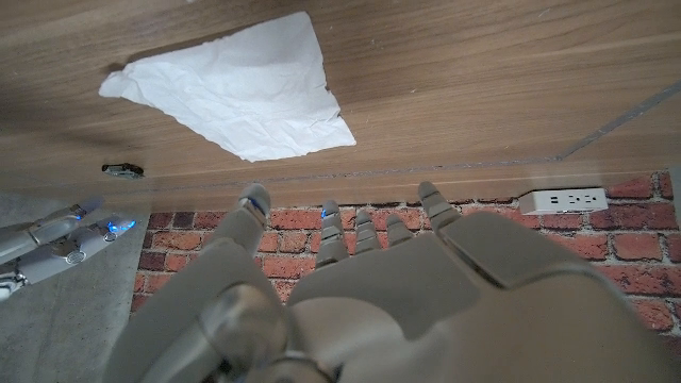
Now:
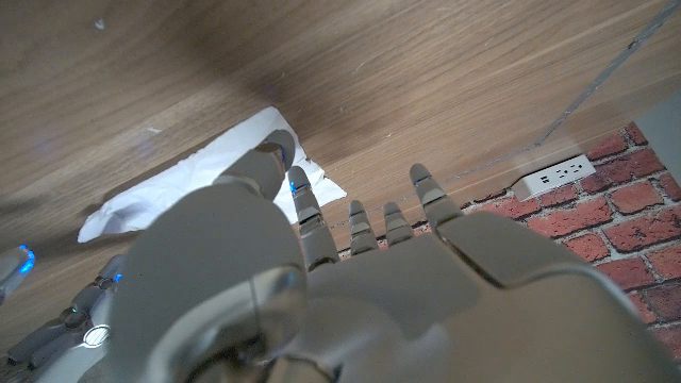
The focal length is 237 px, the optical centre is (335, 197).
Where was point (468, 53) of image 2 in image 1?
[518, 20]
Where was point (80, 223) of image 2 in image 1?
[102, 79]
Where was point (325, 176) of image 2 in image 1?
[339, 114]
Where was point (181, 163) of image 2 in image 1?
[205, 45]
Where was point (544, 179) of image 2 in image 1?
[553, 199]
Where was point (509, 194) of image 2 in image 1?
[514, 204]
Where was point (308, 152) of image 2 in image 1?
[329, 80]
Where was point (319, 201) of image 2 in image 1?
[329, 142]
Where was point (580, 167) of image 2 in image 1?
[593, 199]
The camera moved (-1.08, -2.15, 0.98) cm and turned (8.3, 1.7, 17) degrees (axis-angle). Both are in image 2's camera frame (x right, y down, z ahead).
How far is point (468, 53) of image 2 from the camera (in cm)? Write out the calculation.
In image 1: (518, 20)
Lens distortion: small, but non-square pixels can throw off triangulation
Depth ≈ 17.1 cm
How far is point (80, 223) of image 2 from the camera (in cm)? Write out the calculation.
In image 1: (102, 79)
Lens distortion: small, but non-square pixels can throw off triangulation
Depth ≈ 21.3 cm
